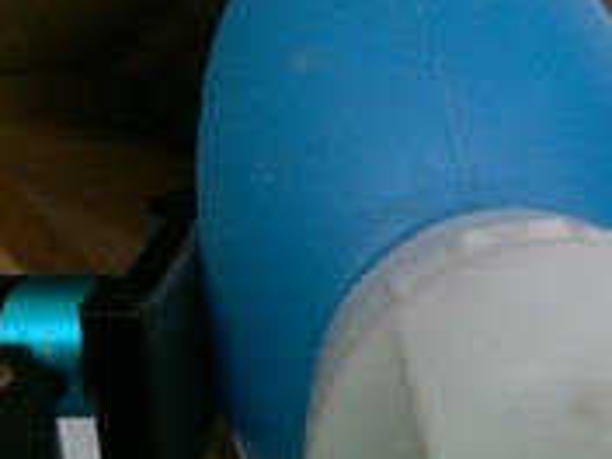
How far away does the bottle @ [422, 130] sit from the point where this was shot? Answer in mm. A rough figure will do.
79 millimeters.
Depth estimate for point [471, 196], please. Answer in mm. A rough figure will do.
76 millimeters.
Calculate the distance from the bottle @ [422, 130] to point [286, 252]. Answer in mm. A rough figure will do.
19 millimeters.
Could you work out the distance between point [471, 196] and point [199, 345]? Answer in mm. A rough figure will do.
39 millimeters.
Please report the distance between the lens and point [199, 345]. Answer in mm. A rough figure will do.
94 millimeters.
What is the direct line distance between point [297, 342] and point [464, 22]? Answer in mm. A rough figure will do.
40 millimeters.
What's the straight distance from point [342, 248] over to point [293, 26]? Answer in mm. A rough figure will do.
28 millimeters.
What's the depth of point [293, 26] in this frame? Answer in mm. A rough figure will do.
89 millimeters.
